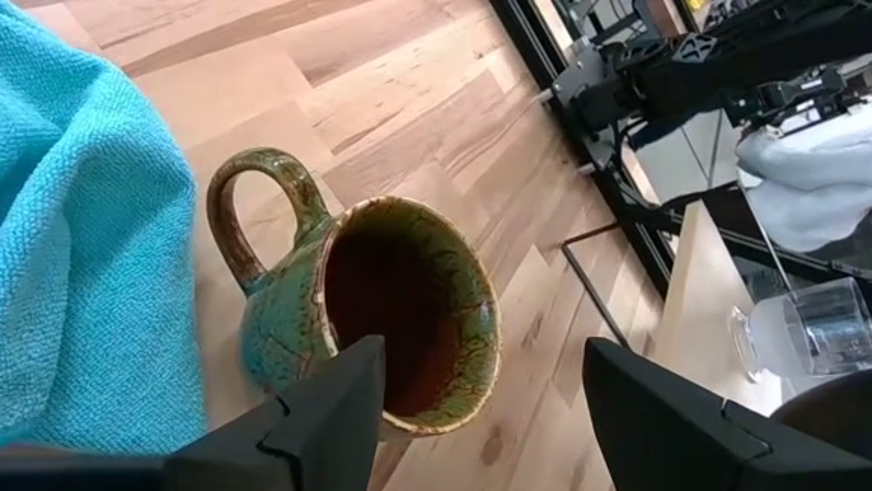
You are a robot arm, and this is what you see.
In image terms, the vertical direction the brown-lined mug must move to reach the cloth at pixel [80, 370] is down.
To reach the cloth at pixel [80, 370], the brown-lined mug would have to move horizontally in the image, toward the left.
